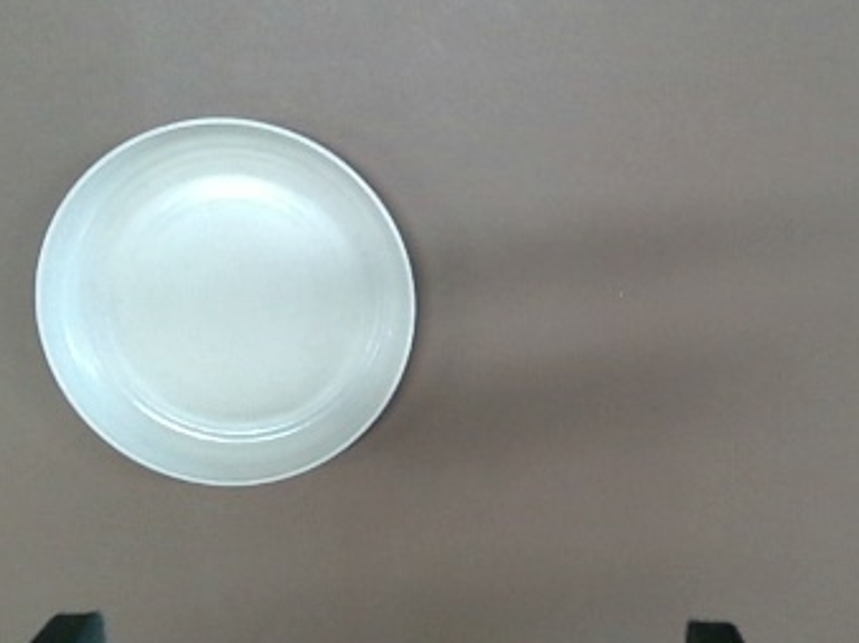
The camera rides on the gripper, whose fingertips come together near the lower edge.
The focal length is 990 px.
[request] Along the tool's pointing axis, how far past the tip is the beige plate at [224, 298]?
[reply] 14.9 in
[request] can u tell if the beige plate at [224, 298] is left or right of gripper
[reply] Left
